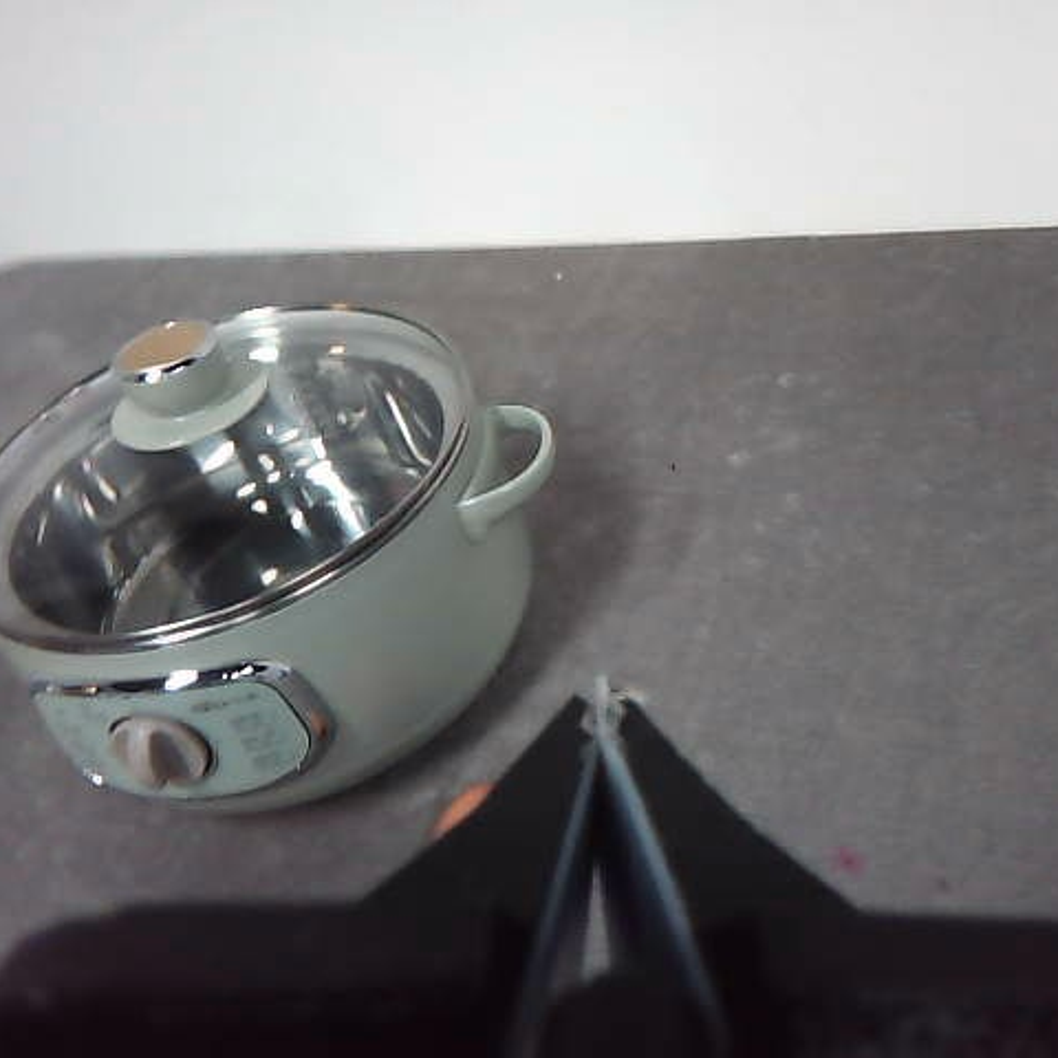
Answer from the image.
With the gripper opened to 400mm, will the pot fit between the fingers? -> Yes
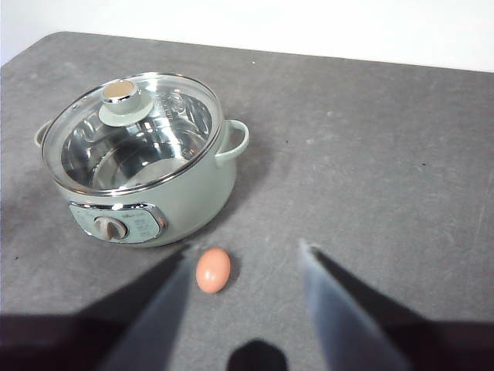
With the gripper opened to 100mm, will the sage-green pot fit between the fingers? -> No
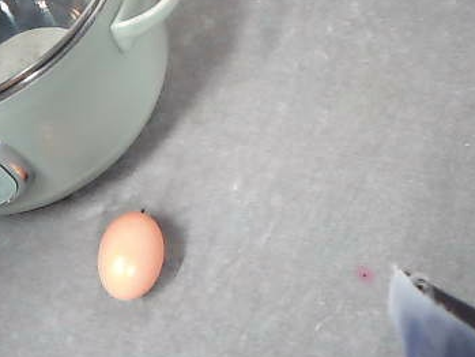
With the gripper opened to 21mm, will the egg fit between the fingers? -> No
